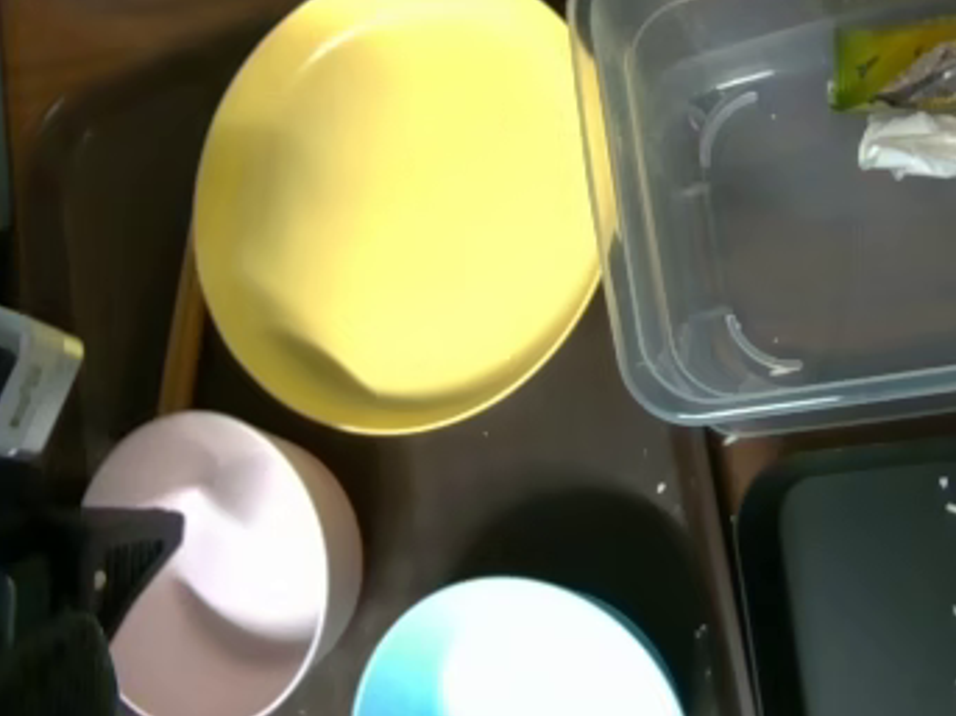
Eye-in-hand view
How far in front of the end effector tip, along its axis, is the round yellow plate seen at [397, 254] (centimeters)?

roughly 28.4 centimeters

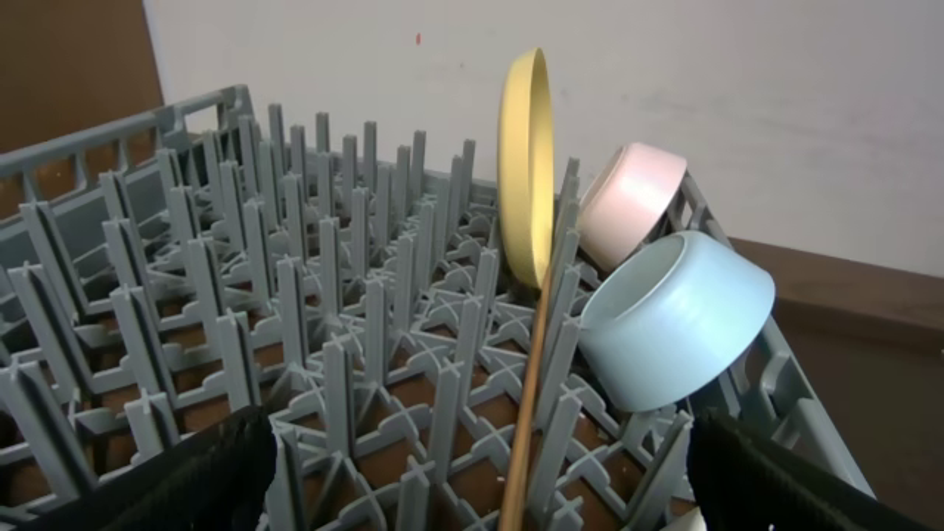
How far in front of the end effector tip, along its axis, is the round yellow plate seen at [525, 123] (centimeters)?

roughly 23.1 centimeters

